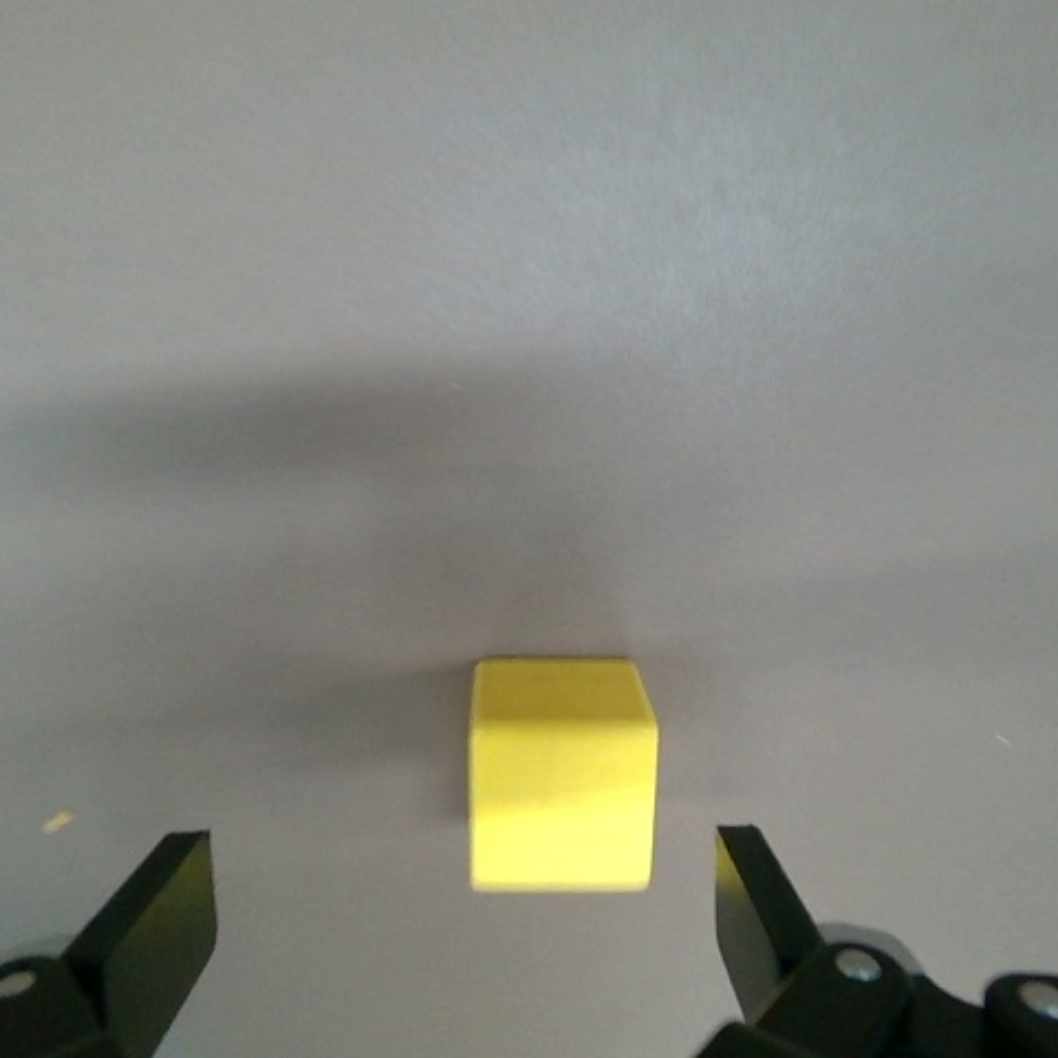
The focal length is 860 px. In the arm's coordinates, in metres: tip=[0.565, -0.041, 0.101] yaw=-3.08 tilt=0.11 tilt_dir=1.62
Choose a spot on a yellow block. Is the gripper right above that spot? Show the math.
Yellow block: pixel (563, 750)
Spot straight below the gripper: (483, 643)
Offset right in the picture ≈ 0.022 m
Offset up in the picture ≈ -0.012 m
Picture right, in the arm's axes = (cos(yaw), sin(yaw)) = (cos(-3.08), sin(-3.08)) = (-0.998, -0.062)
Picture up, in the arm's axes = (-sin(yaw), cos(yaw)) = (0.062, -0.998)
Move = offset right × picture right + offset up × picture up = 0.022 × (-0.998, -0.062) + (-0.012) × (0.062, -0.998) = (-0.023, 0.011) m
Target = tip + move = (0.565, -0.041) + (-0.023, 0.011) = (0.542, -0.030) m
Length of the move = √((-0.023)² + 0.011²) = 0.025 m
Lined up (within 0.02 m)? 0.025 ≥ 0.02, so no
